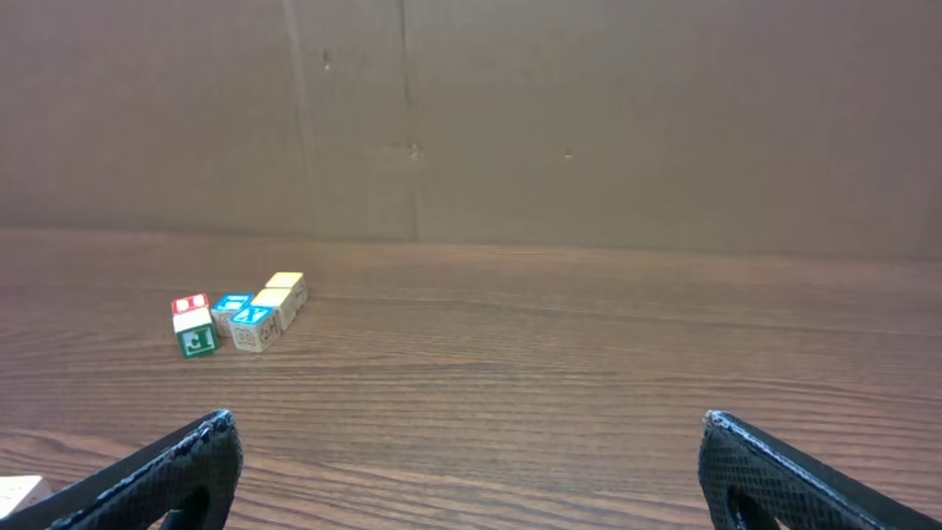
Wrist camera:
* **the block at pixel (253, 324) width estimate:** 1.6 inches
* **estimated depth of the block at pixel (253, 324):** 16.5 inches
